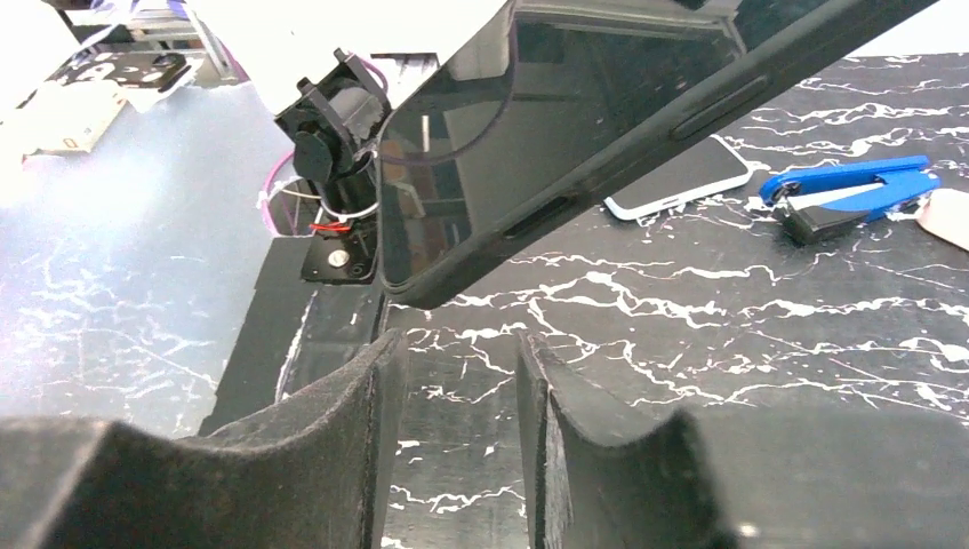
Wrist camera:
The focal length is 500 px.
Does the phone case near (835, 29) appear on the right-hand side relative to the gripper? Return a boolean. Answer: True
